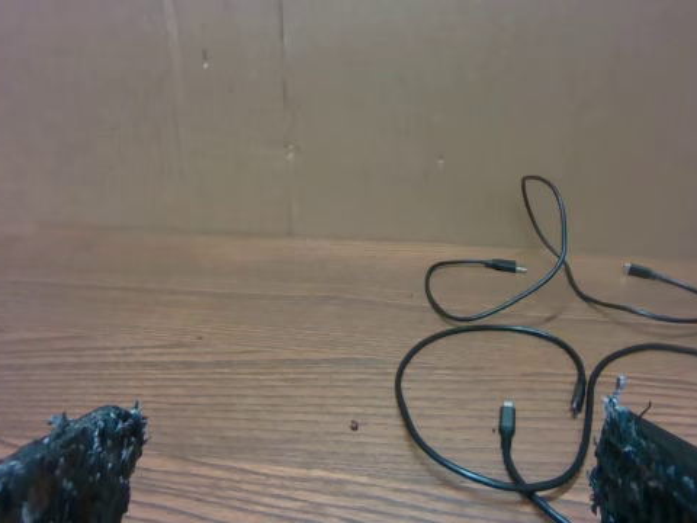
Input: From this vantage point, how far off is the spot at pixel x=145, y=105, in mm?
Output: 615
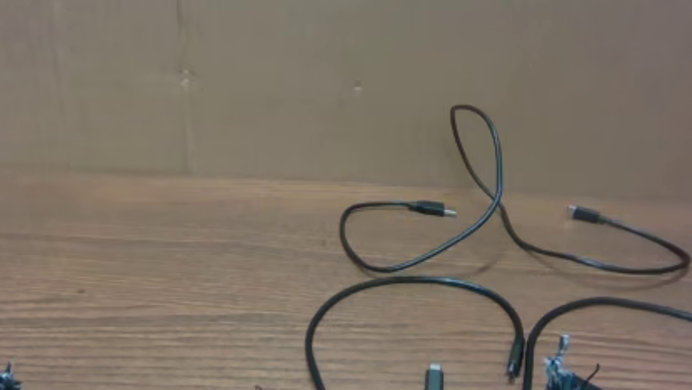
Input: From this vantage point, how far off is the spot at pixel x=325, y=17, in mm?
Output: 567
